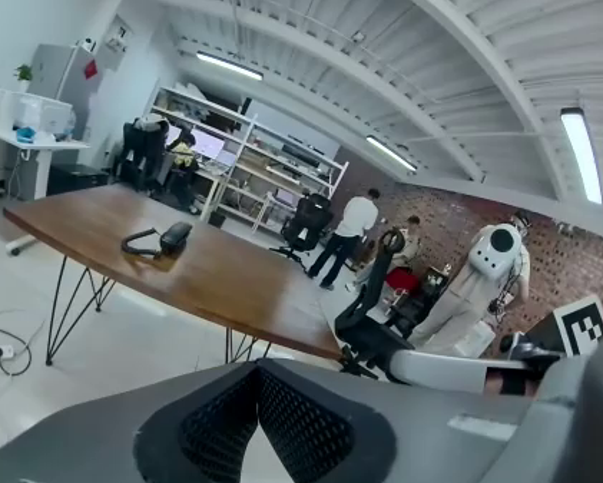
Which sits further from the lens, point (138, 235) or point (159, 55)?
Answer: Point (159, 55), I'd say.
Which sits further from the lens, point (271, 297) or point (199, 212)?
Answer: Point (199, 212), I'd say.
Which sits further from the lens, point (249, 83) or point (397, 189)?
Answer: Point (397, 189), I'd say.
